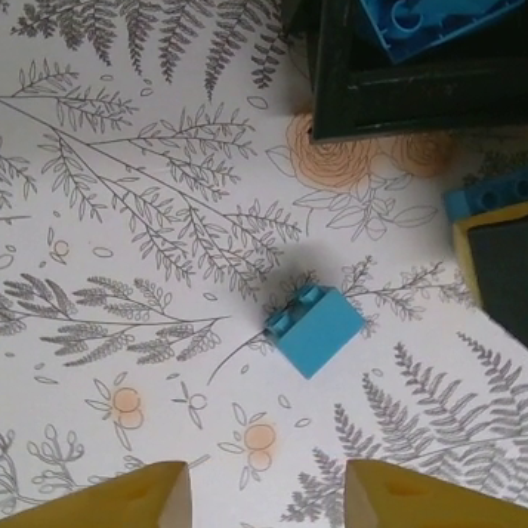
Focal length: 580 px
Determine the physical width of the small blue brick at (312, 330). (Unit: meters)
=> 0.033
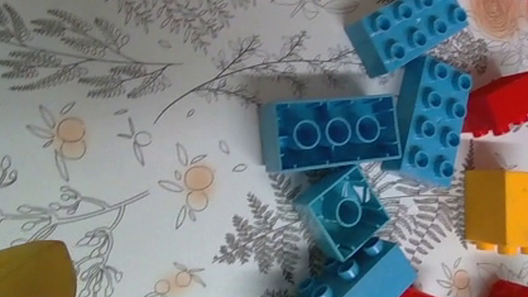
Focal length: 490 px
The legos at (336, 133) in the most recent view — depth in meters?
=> 0.236
